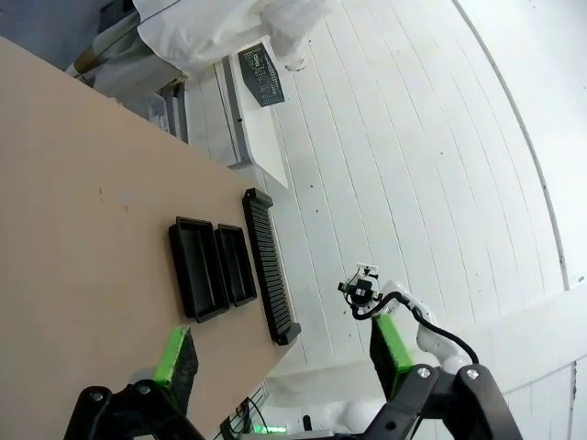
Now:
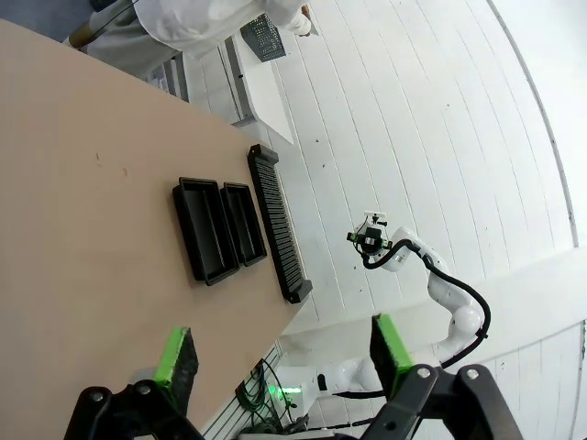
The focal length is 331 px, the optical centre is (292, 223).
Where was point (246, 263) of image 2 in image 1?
[236, 303]
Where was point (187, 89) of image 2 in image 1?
[187, 129]
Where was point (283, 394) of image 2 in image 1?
[268, 433]
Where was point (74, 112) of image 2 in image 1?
[81, 146]
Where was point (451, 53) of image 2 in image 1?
[446, 101]
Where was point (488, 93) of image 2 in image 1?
[481, 141]
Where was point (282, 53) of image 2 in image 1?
[282, 99]
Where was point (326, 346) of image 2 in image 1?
[313, 390]
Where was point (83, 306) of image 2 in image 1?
[79, 331]
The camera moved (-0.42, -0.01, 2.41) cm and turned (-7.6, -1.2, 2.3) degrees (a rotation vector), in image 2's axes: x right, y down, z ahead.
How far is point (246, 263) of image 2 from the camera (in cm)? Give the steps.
In image 1: (236, 303)
Lens distortion: small
With the camera's turn undone = (236, 303) rotated by (7.6, 1.2, -2.3) degrees = (247, 260)
Shift in y = 260 - 263 = -3 px, too small to triangulate
Depth ~ 70.9 cm
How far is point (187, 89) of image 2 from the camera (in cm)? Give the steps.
In image 1: (187, 129)
Lens distortion: too large to triangulate
Depth ~ 232.5 cm
